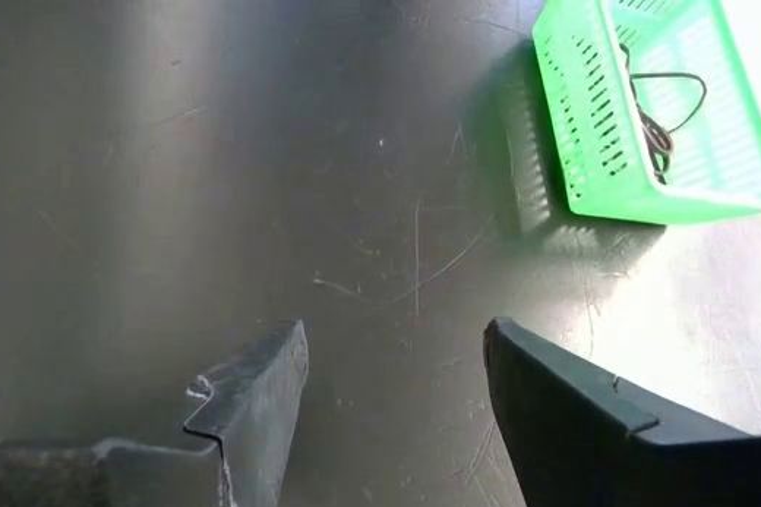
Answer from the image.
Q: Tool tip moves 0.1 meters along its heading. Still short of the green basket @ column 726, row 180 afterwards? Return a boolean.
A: true
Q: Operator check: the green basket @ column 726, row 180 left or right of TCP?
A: right
